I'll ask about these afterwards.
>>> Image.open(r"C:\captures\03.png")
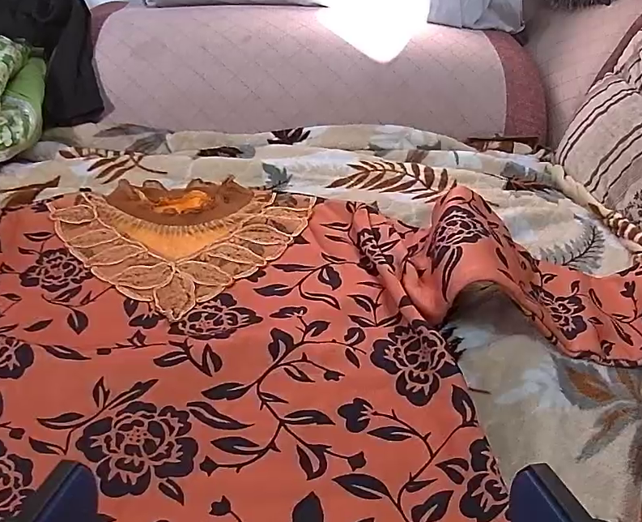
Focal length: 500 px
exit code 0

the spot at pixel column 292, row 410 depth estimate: 31.0 cm
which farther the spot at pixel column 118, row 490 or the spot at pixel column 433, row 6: The spot at pixel column 433, row 6
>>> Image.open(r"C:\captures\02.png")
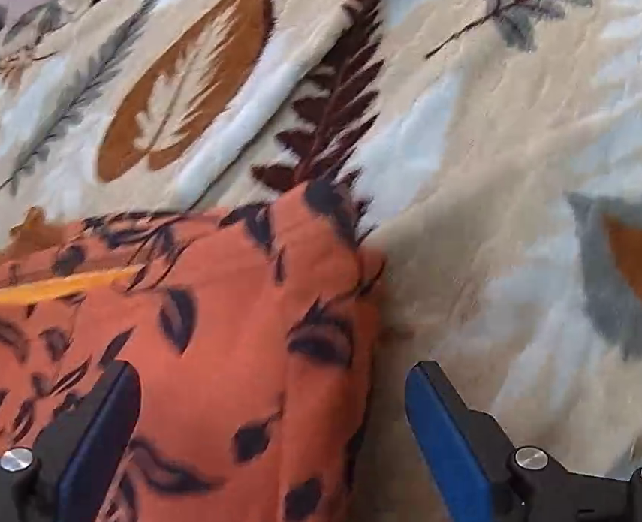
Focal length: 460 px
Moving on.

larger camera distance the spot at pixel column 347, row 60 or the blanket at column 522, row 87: The spot at pixel column 347, row 60
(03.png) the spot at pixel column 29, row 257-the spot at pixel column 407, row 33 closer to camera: The spot at pixel column 29, row 257
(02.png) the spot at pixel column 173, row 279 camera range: 16.8 cm
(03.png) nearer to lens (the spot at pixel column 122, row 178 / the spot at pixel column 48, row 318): The spot at pixel column 48, row 318
